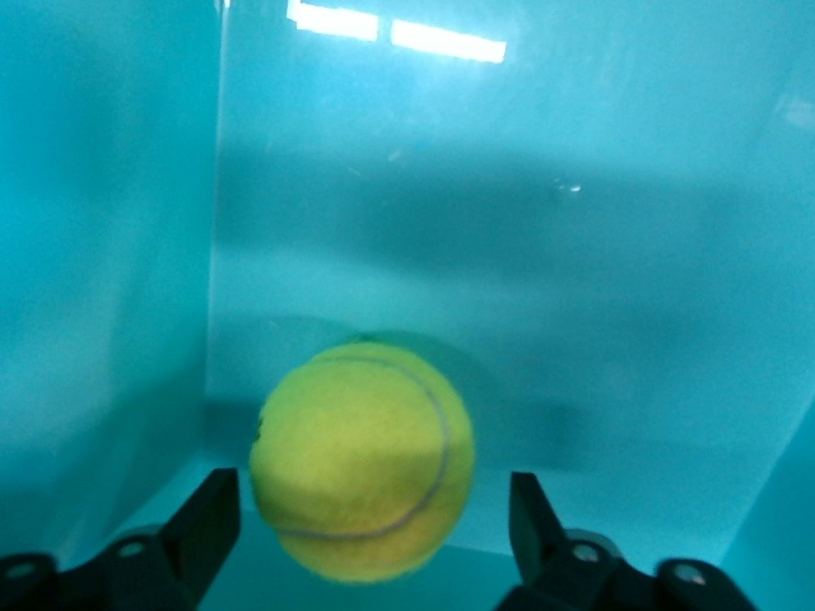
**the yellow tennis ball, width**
0.067 m

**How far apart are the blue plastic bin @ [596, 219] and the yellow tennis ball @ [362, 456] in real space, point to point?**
0.103 m

